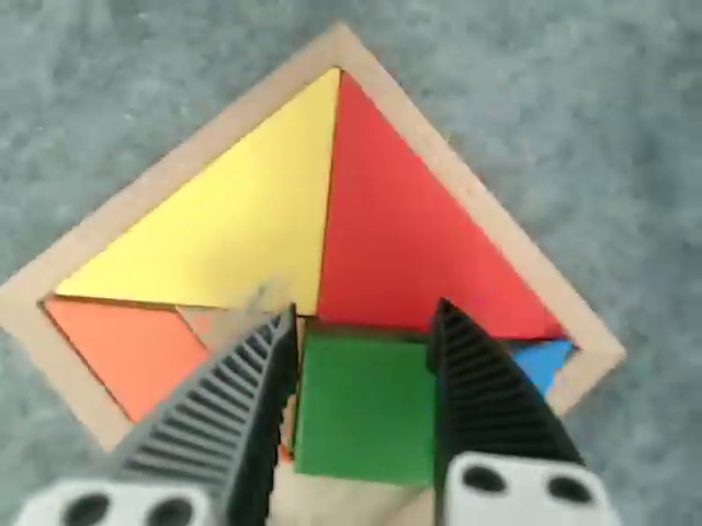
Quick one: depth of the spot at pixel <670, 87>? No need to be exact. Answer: It's 146 millimetres away.
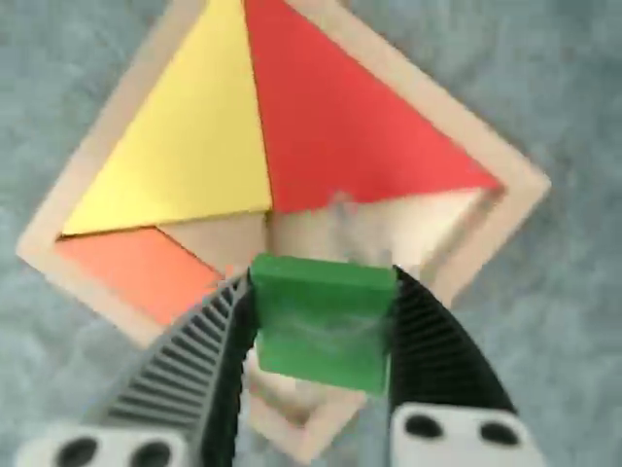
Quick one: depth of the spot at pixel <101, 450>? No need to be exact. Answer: It's 68 millimetres away.
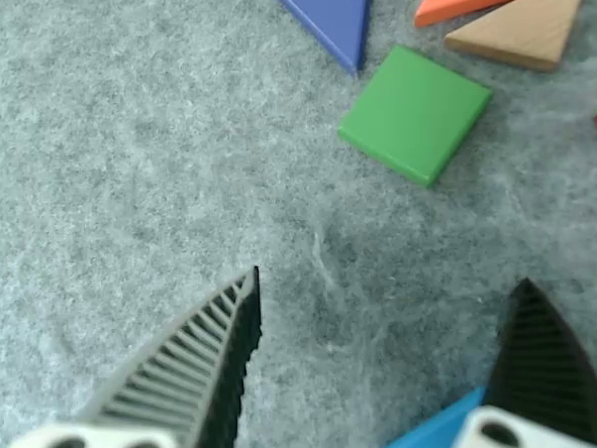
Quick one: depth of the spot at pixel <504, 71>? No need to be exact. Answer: It's 148 millimetres away.
